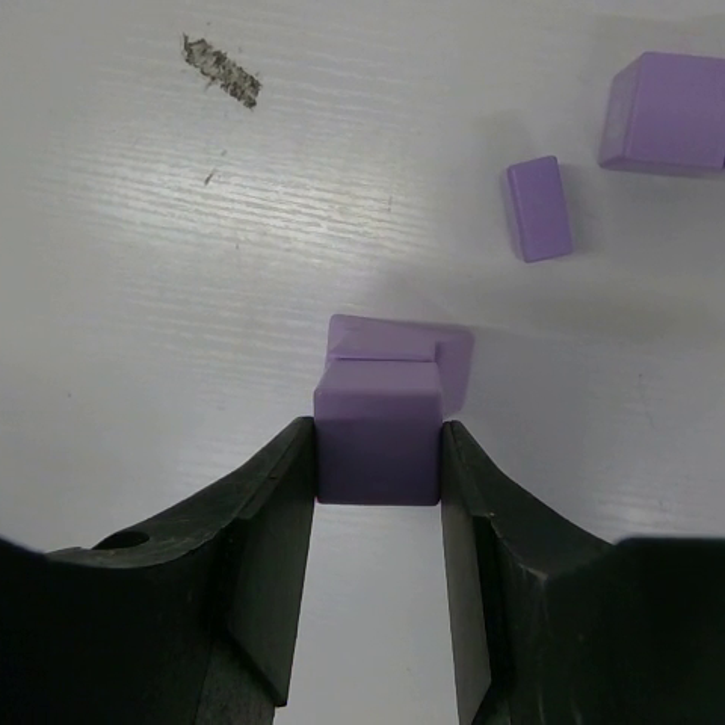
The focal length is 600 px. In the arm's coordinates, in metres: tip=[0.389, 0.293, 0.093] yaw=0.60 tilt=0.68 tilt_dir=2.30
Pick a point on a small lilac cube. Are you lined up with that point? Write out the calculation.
Small lilac cube: at (533, 182)
Spot straight below the gripper: (378, 434)
Offset right in the picture ≈ 0.040 m
Offset up in the picture ≈ 0.065 m
Picture right, in the arm's axes = (cos(yaw), sin(yaw)) = (cos(0.60), sin(0.60)) = (0.825, 0.565)
Picture up, in the arm's axes = (-sin(yaw), cos(yaw)) = (-0.565, 0.825)
Move = offset right × picture right + offset up × picture up = 0.040 × (0.825, 0.565) + 0.065 × (-0.565, 0.825) = (-0.004, 0.076) m
Goal = tip + move = (0.389, 0.293) + (-0.004, 0.076) = (0.385, 0.369) m
Distance to move = √((-0.004)² + 0.076²) = 0.076 m
Lined up (within 0.02 m)? 0.076 ≥ 0.02, so no
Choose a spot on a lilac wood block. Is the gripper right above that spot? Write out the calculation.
Lilac wood block: at (355, 339)
Spot straight below the gripper: (378, 434)
Offset right in the picture ≈ -0.017 m
Offset up in the picture ≈ 0.014 m
Picture right, in the arm's axes = (cos(yaw), sin(yaw)) = (cos(0.60), sin(0.60)) = (0.825, 0.565)
Picture up, in the arm's axes = (-sin(yaw), cos(yaw)) = (-0.565, 0.825)
Move = offset right × picture right + offset up × picture up = -0.017 × (0.825, 0.565) + 0.014 × (-0.565, 0.825) = (-0.022, 0.002) m
Goal = tip + move = (0.389, 0.293) + (-0.022, 0.002) = (0.367, 0.295) m
Distance to move = √((-0.022)² + 0.002²) = 0.022 m
Lined up (within 0.02 m)? 0.022 ≥ 0.02, so no
